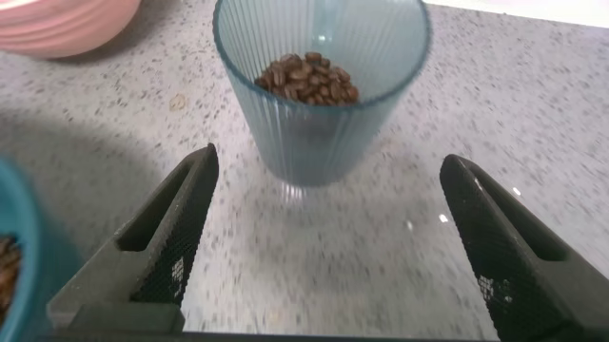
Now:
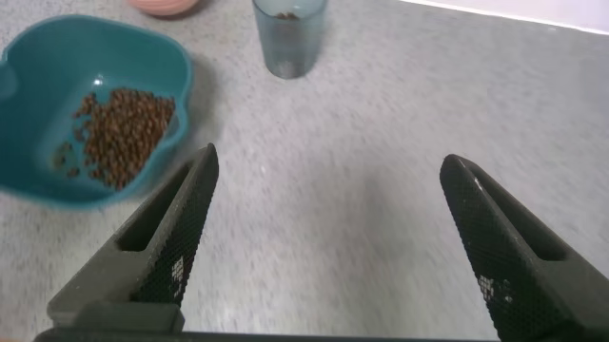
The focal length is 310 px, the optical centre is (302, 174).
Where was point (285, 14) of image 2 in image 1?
[303, 57]
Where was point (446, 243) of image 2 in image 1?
out of view
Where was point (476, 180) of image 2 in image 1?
on the gripper
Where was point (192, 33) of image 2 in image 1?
[118, 89]
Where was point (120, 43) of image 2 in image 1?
out of view
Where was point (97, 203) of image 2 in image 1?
out of view
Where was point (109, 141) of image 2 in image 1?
out of view
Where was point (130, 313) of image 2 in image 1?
on the gripper
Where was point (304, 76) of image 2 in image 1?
[342, 178]
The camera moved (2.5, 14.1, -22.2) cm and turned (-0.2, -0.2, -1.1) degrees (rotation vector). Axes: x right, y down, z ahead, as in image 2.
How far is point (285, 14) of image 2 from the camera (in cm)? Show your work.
In image 1: (303, 57)
Lens distortion: small
With the camera's turn undone = (303, 57) rotated by (0.2, 0.2, 1.1) degrees = (306, 56)
Parallax in y = 56 - 14 = 42 px
Pixels from centre = 56 - 174 = -118 px
Depth = (focal length * move down - pixels from centre * move ahead) / parallax = (310 * 14.1 - (-118) * (-22.2)) / 42 = (4371 - 2619.6) / 42 = 1751.4 / 42 = 41.7 cm
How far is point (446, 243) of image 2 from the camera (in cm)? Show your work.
In image 1: out of view, so can't triangulate
Depth ≈ 36.0 cm
